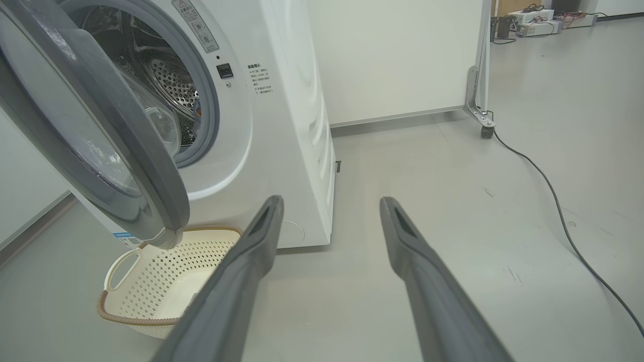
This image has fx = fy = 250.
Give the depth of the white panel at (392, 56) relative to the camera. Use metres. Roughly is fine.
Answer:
0.90
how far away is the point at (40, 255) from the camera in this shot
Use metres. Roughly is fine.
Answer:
0.88
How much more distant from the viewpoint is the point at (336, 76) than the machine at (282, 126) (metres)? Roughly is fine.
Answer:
0.51
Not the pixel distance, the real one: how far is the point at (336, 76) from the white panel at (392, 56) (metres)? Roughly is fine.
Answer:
0.21
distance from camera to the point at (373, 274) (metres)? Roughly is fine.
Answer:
0.58
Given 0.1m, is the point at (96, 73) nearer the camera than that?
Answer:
No
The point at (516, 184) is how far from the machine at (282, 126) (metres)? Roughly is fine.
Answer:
0.72
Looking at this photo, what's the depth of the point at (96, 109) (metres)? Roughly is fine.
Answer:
0.21
